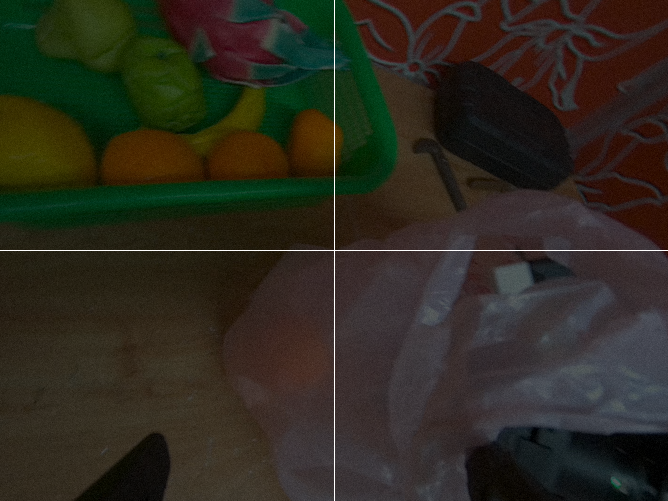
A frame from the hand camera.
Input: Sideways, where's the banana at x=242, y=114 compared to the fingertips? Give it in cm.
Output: 6.9 centimeters left.
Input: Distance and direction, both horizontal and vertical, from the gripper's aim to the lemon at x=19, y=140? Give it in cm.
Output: That's 18.4 centimeters left and 6.7 centimeters up.
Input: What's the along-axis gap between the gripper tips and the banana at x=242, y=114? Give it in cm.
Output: Still 29.5 centimeters.
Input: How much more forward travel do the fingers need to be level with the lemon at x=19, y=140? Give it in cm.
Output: About 15.2 centimeters, forward only.
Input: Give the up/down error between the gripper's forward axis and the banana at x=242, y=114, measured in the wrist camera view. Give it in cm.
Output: Moving 7.6 centimeters up aligns it.
